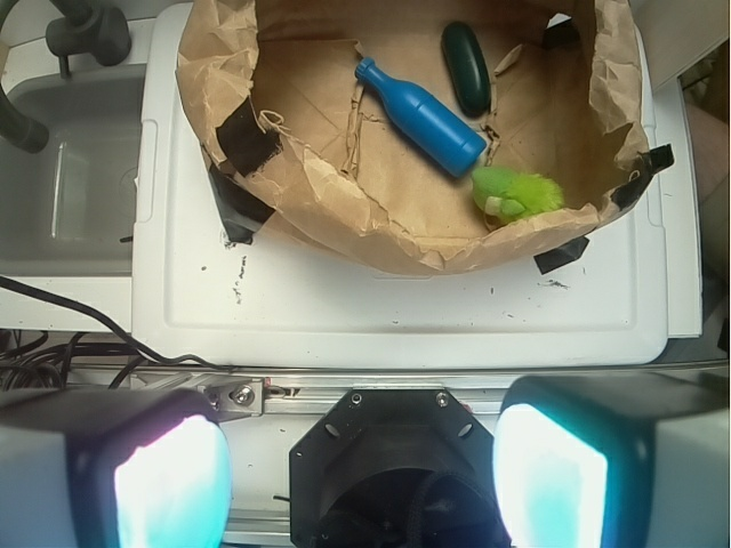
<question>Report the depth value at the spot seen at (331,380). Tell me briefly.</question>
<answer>Looks like 27.9 centimeters.</answer>
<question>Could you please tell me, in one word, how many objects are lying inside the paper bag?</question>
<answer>Three</answer>
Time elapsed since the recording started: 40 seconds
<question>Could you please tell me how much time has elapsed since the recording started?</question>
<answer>40 seconds have elapsed since the recording started.</answer>
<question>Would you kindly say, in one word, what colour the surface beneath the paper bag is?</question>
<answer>White</answer>
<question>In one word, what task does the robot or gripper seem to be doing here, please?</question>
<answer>Picking</answer>
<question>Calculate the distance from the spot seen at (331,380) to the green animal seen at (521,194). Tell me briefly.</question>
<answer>My estimate is 18.3 centimeters.</answer>
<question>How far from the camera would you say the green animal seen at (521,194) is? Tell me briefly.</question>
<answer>I'd say 23.5 centimeters.</answer>
